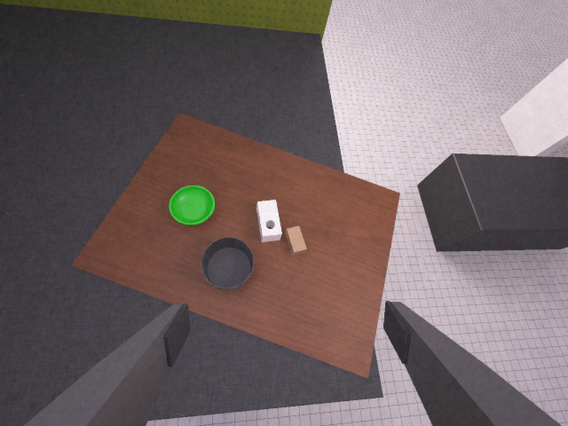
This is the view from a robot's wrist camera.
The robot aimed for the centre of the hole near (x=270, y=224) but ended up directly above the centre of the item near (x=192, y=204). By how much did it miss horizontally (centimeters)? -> approx. 16.0 cm
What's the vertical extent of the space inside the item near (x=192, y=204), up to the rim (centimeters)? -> approx. 2.0 cm
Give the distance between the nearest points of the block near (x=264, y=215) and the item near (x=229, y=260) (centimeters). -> approx. 3.5 cm
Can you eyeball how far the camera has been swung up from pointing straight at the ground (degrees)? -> approx. 26°
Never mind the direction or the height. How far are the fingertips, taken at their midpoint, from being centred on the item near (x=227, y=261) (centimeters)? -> approx. 12.9 cm
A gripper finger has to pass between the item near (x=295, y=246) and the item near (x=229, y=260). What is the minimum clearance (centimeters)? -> approx. 8.1 cm
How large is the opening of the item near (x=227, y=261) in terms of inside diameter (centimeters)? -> approx. 9.0 cm
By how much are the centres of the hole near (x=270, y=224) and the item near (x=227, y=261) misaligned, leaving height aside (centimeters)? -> approx. 10.9 cm
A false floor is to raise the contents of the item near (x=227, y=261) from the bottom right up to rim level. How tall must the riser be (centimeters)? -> approx. 4.3 cm
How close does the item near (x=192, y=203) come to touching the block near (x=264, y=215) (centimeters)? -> approx. 8.5 cm
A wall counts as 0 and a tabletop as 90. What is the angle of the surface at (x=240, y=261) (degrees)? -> approx. 90°
